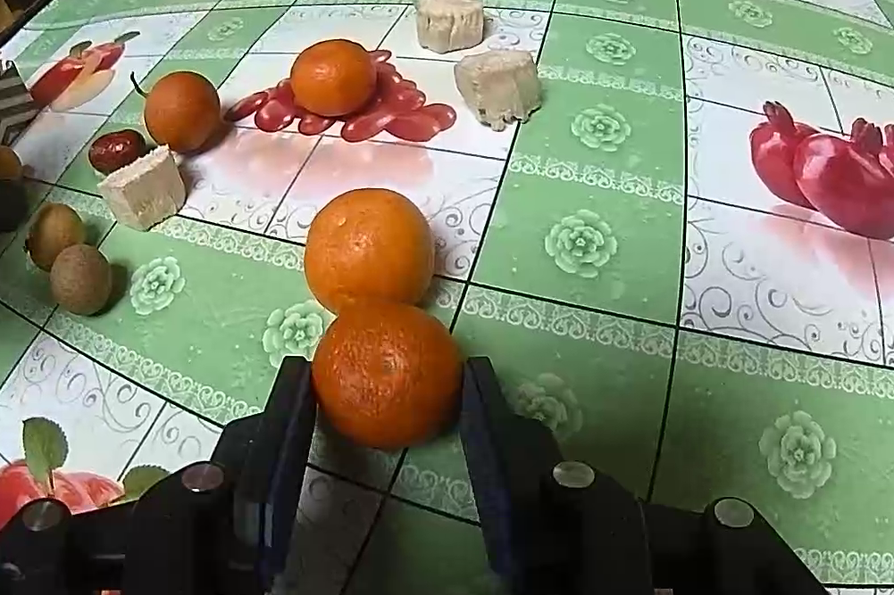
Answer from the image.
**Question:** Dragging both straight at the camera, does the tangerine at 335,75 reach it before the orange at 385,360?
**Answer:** no

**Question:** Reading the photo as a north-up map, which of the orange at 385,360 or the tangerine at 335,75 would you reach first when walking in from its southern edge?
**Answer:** the orange

